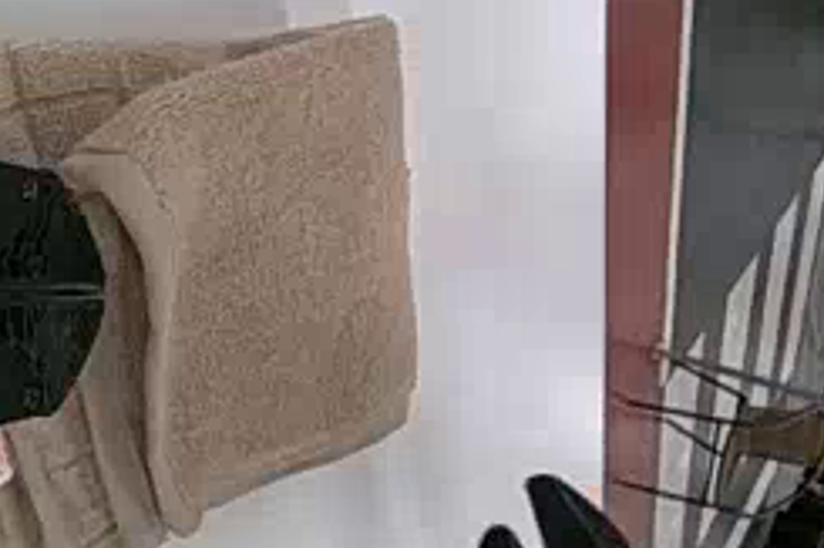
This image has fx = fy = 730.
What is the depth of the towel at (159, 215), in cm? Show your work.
True size ≈ 16.3 cm
Edge pixels: (119, 44), (225, 499)
Apparent size = √((225 − 119)² + (499 − 44)²) = 467 px
Depth = focal length × true size ÷ apparent size = 730 × 16.3 ÷ 467 = 25.5 cm
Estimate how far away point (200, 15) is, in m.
0.270
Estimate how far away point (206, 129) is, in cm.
22.7
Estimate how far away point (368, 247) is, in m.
0.293
